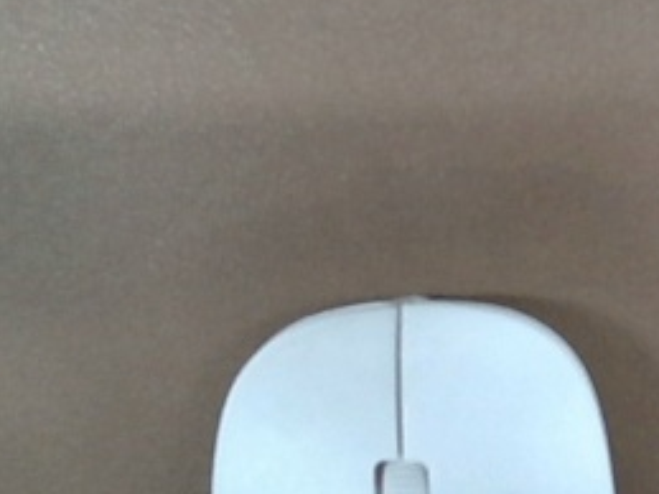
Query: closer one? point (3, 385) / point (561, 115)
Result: point (561, 115)
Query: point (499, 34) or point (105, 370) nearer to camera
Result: point (499, 34)
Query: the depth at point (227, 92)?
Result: approximately 14.5cm
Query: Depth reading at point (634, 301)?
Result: approximately 13.5cm
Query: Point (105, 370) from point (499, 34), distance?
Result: approximately 7.8cm
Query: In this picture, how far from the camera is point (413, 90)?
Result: approximately 13.8cm
